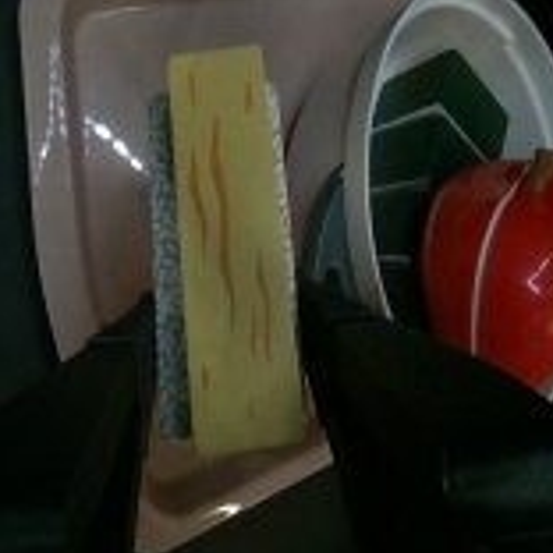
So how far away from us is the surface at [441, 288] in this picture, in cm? Around 19 cm
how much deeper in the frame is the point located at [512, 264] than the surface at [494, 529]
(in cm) Around 11 cm
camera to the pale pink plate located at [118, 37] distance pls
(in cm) Around 20 cm
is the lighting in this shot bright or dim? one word Dim
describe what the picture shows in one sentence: A dark gripper is around a yellow block with orange streaks and speckled grey sides over a pale pink tray, next to a white container with a dark green item and a shiny red fruit-like object.
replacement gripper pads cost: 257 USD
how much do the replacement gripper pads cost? The replacement gripper pads cost 257 USD.
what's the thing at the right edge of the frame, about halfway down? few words shiny red apple-like object
